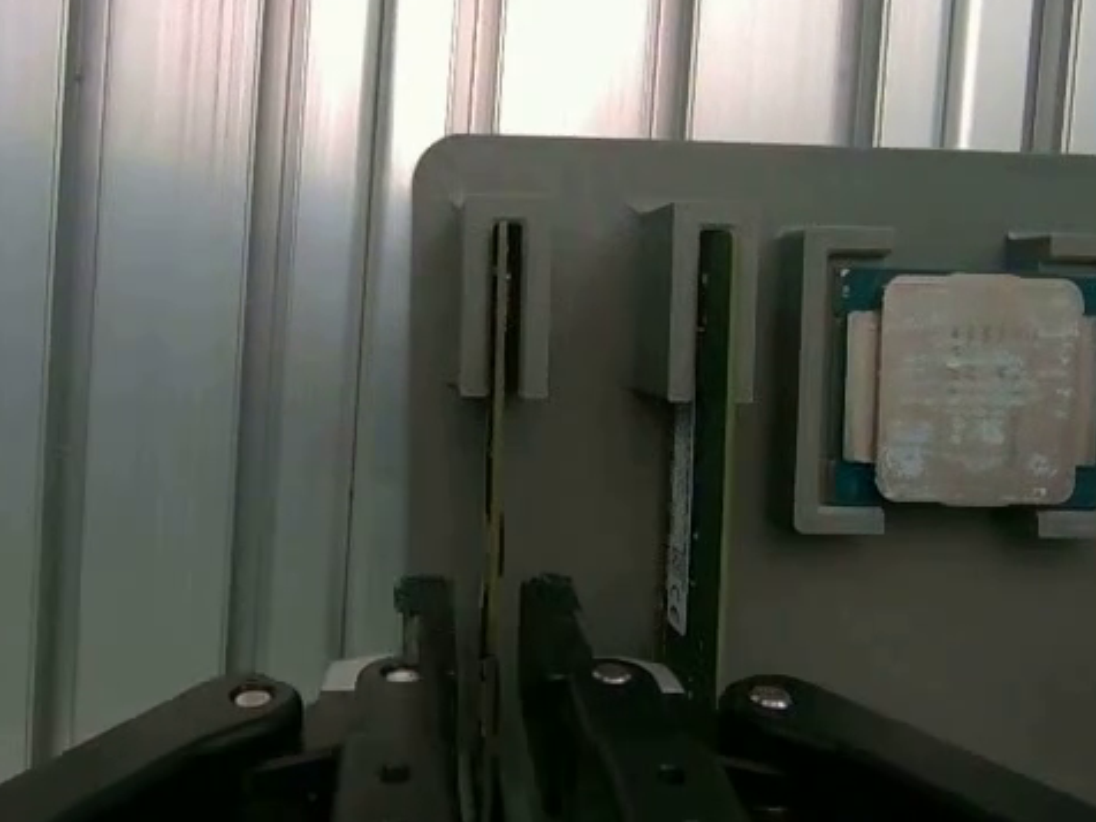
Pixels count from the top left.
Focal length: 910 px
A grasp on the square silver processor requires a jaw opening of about 3.9 cm.
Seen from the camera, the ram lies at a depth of 15.6 cm.
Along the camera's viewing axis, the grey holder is 18.0 cm out.
